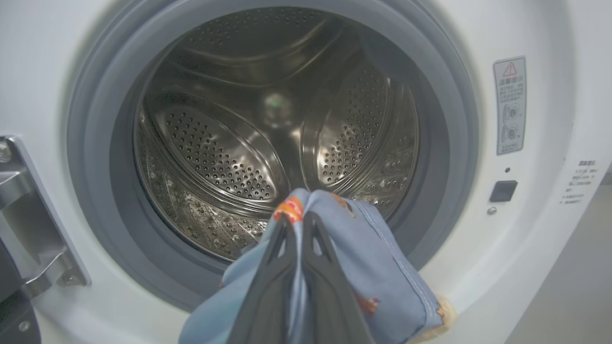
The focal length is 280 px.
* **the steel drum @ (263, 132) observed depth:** 545 millimeters
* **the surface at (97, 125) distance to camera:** 176 millimeters
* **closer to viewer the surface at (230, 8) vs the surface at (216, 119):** the surface at (230, 8)
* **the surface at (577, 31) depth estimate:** 178 millimeters
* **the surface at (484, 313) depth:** 315 millimeters
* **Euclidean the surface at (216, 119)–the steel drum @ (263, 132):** 91 millimeters
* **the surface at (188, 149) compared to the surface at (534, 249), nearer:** the surface at (534, 249)
